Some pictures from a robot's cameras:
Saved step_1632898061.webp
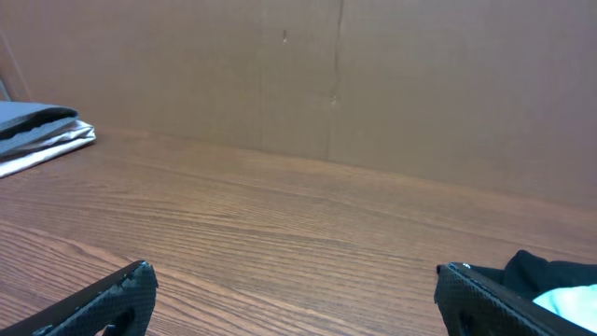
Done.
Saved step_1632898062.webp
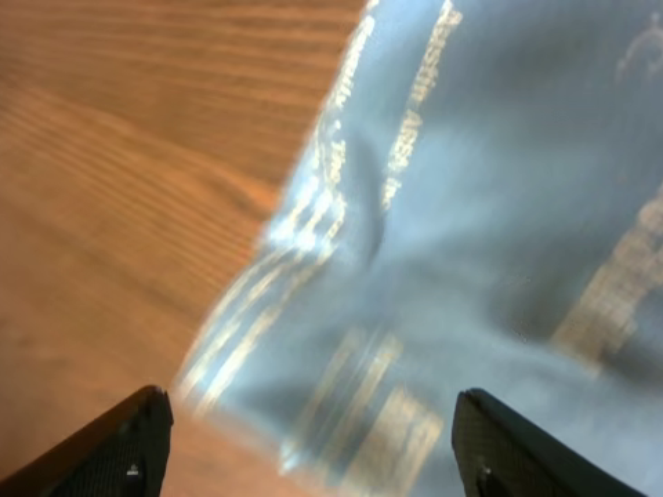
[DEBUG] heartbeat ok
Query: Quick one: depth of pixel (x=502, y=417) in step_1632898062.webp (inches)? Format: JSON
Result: {"estimate_in": 3.1}
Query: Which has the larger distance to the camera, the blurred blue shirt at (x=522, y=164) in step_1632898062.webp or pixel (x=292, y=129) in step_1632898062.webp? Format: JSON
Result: {"estimate": "pixel (x=292, y=129) in step_1632898062.webp"}
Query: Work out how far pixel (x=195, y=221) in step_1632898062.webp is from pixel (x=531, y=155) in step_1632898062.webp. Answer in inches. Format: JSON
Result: {"estimate_in": 5.5}
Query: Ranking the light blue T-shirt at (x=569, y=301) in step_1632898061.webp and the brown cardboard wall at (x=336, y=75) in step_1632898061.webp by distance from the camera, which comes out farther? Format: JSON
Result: {"estimate": "brown cardboard wall"}
